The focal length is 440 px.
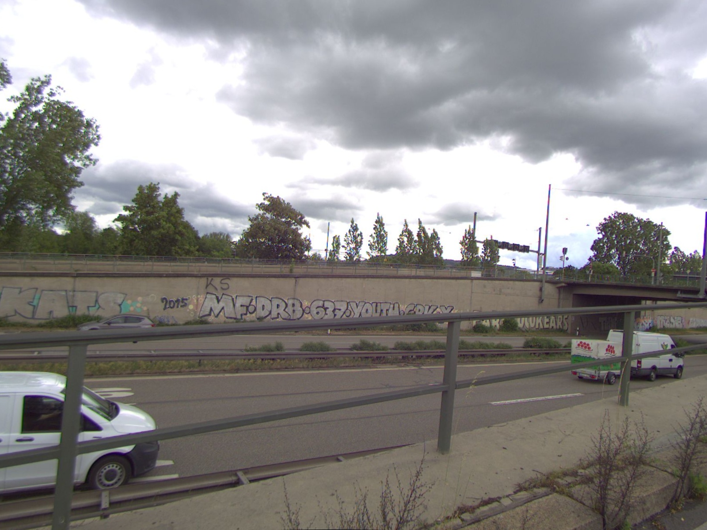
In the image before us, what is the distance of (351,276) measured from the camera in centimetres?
4021

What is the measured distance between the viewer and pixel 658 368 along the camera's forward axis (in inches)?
1033

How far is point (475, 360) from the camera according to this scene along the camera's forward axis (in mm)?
26316

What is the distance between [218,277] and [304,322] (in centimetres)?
847

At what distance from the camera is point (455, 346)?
26638 mm

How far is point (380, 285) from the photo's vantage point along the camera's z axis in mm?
42118

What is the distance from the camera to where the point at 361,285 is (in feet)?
134

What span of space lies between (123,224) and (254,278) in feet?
47.9

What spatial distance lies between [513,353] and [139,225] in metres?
33.0

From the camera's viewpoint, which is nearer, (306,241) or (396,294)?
(396,294)

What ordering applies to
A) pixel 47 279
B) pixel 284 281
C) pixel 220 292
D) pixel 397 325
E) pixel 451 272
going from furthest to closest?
pixel 451 272 > pixel 397 325 > pixel 284 281 > pixel 220 292 > pixel 47 279

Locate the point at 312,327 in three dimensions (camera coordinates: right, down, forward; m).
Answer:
(-3.44, 5.01, 36.46)

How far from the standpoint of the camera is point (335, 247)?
51.8m

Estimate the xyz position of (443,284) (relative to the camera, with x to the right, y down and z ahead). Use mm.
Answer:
(9591, 1980, 46946)

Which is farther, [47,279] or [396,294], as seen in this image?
[396,294]

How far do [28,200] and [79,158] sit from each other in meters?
7.20

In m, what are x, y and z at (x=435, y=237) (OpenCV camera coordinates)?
(11.52, -3.68, 61.94)

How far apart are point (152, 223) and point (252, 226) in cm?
969

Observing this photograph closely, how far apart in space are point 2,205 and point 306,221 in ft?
93.1

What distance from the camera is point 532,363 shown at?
2693cm

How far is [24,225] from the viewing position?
35.1 metres

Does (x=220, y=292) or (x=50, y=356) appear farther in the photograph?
(x=220, y=292)

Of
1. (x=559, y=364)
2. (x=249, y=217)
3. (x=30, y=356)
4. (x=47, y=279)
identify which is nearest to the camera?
(x=30, y=356)
